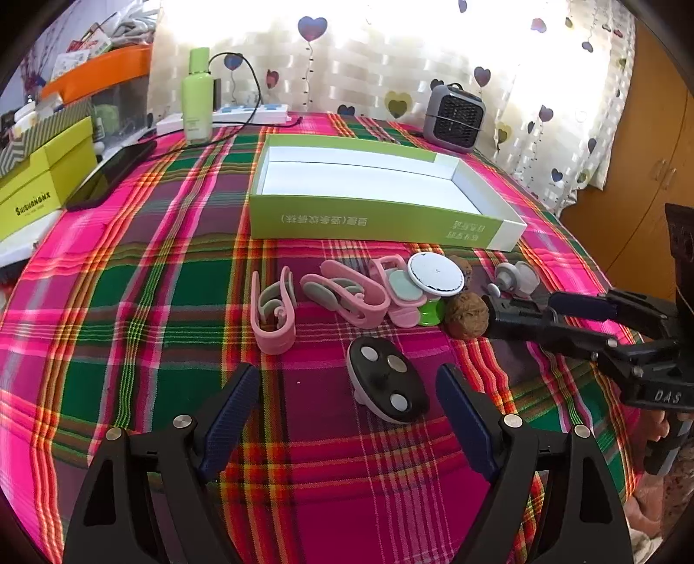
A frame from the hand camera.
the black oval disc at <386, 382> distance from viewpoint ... 10.6 cm
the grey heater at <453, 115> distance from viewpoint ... 39.2 cm
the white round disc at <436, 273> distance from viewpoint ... 14.1 cm
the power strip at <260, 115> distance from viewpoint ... 36.9 cm
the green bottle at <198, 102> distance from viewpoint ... 25.5 cm
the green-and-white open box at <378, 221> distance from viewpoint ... 18.4 cm
